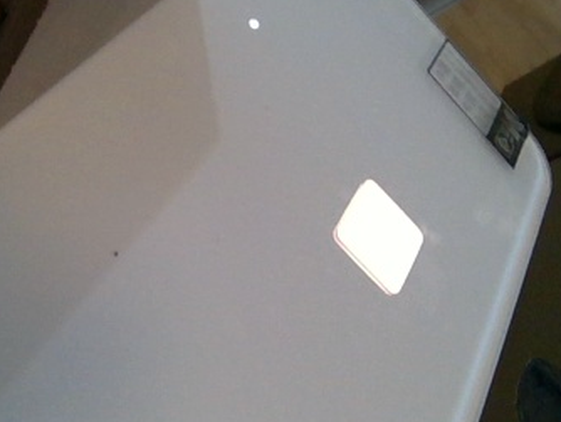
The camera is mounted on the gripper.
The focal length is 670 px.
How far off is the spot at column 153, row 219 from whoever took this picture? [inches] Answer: Estimated at 16.2 in.
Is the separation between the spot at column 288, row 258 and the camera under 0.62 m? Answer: yes
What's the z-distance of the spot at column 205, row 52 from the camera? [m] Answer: About 0.500 m.
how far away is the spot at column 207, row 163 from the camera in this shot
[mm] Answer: Close to 459 mm.
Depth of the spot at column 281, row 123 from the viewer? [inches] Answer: It's 20.6 in away.
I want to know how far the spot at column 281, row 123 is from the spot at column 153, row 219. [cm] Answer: Somewhere around 15.4 cm.
